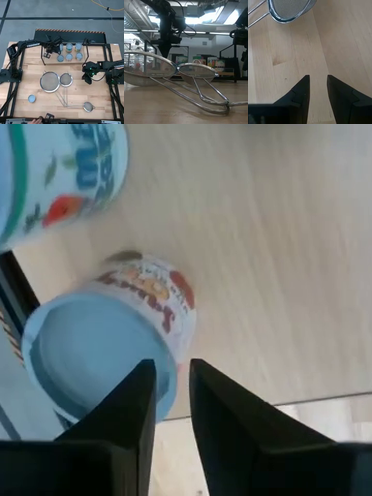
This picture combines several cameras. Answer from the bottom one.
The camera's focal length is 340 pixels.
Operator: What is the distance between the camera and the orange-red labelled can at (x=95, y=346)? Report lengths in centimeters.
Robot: Somewhere near 13.2 centimeters.
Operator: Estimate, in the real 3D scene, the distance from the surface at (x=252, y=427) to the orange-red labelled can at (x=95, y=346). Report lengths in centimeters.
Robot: It's about 8.3 centimeters.
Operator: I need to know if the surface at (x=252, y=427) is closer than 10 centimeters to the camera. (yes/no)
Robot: Yes.
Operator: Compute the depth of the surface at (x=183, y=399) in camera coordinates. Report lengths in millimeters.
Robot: 213 millimeters.
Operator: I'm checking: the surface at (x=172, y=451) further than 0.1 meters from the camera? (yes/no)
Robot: Yes.
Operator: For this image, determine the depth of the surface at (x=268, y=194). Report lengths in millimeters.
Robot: 146 millimeters from the camera.
